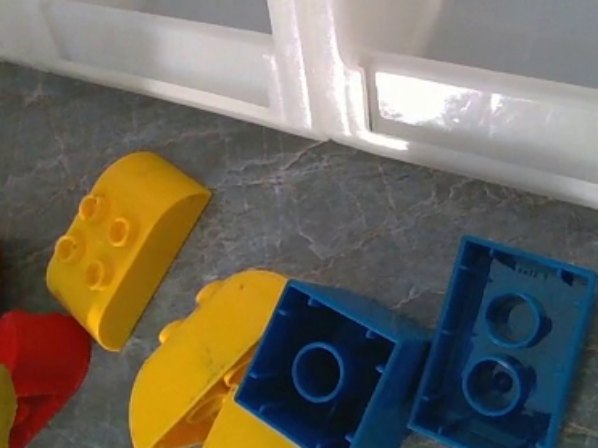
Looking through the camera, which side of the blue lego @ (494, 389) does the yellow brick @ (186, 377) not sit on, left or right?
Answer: right
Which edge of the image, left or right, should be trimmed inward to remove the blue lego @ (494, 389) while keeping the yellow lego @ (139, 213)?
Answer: right
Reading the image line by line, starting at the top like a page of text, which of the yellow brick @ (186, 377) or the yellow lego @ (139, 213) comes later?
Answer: the yellow brick
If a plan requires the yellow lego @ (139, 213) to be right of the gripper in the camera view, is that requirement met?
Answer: no
